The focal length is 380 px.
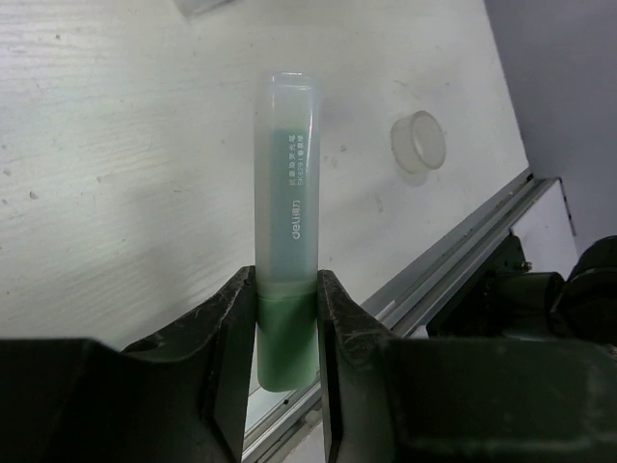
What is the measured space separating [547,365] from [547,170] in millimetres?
632

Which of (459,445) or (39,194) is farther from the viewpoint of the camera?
(39,194)

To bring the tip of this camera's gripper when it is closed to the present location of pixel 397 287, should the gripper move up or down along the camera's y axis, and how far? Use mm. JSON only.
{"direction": "down", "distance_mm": 25}

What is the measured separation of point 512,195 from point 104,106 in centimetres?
46.4

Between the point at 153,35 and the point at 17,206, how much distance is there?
0.108 meters

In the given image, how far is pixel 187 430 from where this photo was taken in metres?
0.066

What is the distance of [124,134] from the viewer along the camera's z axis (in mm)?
180

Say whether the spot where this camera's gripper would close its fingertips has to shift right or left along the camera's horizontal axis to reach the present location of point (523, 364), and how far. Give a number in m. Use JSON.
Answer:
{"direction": "right", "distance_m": 0.025}

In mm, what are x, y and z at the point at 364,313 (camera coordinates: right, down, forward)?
(16, 20, 97)

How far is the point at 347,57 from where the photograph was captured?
0.287 metres

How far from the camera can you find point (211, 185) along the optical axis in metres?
0.206

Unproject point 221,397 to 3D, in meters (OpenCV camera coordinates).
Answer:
(-0.018, 0.037, 0.086)

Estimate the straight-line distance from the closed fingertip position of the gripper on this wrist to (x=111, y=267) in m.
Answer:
0.083

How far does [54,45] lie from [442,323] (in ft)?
1.055

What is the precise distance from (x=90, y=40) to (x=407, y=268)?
0.844 feet

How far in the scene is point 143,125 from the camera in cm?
18.5

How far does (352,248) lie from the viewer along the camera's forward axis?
0.886 ft

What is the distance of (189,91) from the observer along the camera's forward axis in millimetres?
203

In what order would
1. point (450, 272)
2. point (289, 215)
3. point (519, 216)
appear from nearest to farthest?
1. point (289, 215)
2. point (450, 272)
3. point (519, 216)

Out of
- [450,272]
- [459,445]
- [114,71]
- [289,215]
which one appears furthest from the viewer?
[450,272]

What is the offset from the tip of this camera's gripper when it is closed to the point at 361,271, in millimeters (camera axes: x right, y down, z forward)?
(48, 9, 124)

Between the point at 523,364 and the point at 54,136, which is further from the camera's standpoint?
the point at 54,136

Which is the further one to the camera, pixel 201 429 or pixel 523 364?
pixel 201 429

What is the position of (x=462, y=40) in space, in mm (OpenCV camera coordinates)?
(177, -213, 412)

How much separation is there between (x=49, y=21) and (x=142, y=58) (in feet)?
0.129

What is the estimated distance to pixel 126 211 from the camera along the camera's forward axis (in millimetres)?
177

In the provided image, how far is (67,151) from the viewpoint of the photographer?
164 millimetres
